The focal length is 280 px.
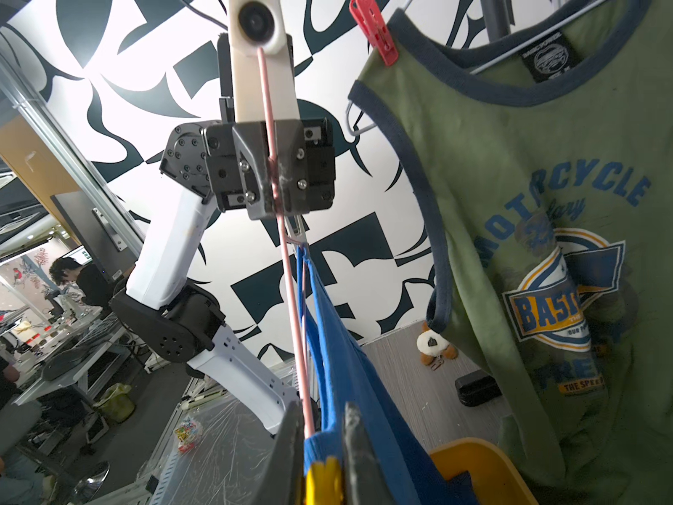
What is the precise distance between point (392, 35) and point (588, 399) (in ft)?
1.415

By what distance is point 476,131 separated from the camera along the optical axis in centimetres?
26.6

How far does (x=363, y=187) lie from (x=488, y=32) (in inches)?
14.83

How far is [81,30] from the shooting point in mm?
526

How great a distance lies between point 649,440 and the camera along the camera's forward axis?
0.323 m

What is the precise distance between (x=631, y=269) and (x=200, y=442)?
3.100ft

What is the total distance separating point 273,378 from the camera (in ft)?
1.623

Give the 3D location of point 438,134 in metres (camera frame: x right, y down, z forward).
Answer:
(0.095, -0.103, 0.267)

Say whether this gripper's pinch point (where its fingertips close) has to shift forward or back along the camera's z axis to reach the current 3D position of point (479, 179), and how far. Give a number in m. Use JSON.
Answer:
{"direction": "forward", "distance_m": 0.185}

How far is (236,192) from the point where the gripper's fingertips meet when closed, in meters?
0.188

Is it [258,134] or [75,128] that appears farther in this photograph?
[75,128]

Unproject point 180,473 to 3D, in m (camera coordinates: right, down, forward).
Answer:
(-0.395, 0.519, 0.701)

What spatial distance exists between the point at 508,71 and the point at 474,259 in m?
0.170

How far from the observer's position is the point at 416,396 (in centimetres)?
58.8

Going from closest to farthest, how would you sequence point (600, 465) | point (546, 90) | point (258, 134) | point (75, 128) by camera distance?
point (258, 134) → point (546, 90) → point (600, 465) → point (75, 128)

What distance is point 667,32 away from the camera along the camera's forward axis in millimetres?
245

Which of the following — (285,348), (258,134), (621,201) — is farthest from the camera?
(285,348)

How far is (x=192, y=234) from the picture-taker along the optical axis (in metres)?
0.355

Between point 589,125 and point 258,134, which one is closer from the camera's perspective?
point 258,134

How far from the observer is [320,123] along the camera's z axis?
0.752 ft

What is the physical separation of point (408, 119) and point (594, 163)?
20.3 centimetres

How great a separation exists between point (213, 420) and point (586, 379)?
860 millimetres

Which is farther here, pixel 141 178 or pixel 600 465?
pixel 141 178

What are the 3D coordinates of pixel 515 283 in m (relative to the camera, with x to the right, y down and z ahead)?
(0.197, 0.032, 0.314)

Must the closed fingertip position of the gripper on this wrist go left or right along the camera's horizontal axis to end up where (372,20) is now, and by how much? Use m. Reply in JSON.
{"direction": "right", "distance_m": 0.029}

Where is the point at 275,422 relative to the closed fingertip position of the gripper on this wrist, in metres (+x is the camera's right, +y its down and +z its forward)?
(-0.104, 0.217, 0.381)

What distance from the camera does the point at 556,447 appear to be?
0.314 m
